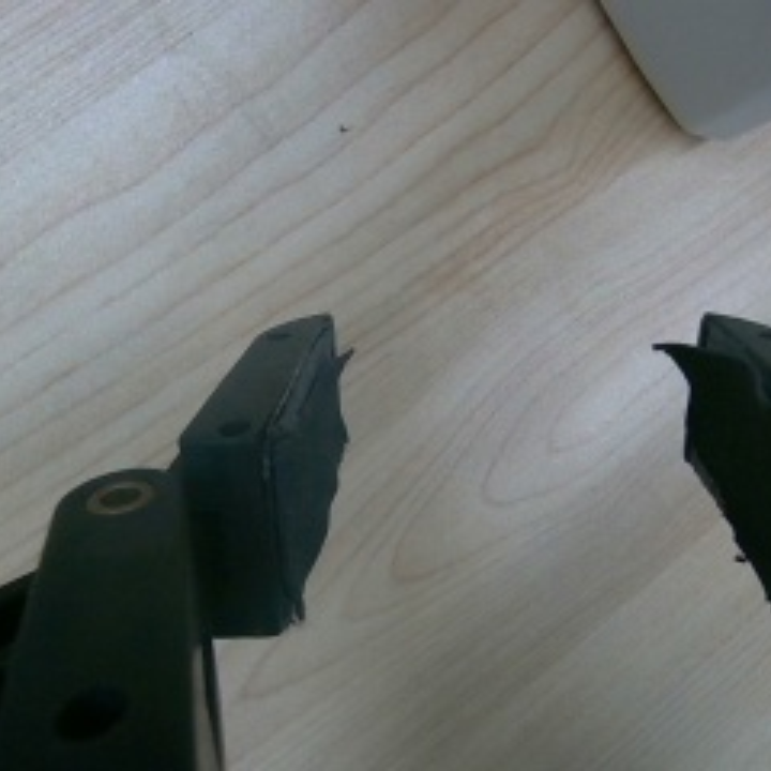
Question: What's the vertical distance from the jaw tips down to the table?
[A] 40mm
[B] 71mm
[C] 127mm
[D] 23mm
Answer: B

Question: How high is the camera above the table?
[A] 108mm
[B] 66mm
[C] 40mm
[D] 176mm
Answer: D

